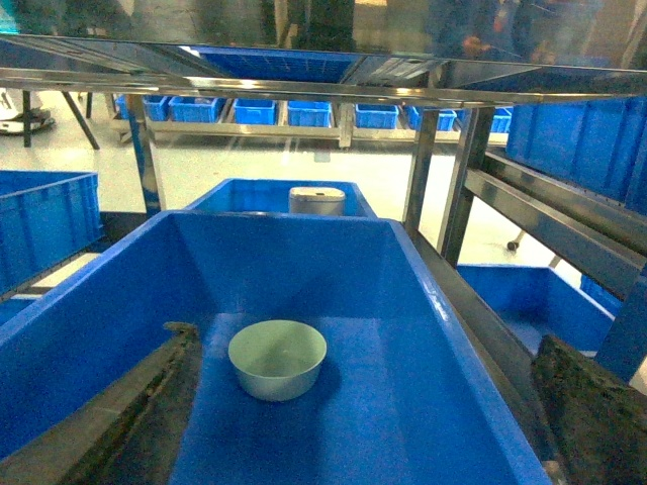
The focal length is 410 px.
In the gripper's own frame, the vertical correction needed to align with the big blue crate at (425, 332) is 7.4in down.
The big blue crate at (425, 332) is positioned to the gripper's right.
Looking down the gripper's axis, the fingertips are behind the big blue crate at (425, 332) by 8.6in.
